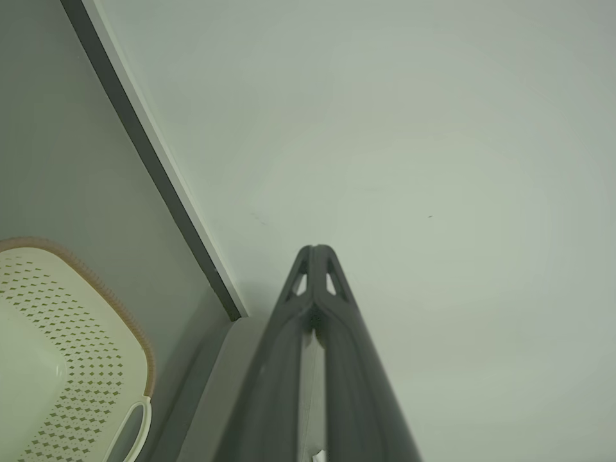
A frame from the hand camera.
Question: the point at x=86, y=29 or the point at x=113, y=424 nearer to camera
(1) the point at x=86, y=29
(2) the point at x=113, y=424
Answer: (2) the point at x=113, y=424

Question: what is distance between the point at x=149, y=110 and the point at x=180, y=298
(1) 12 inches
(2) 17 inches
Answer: (2) 17 inches

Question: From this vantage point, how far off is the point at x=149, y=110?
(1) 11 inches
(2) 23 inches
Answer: (2) 23 inches

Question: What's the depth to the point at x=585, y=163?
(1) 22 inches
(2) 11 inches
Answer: (1) 22 inches

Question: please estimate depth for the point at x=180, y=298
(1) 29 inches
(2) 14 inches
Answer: (1) 29 inches

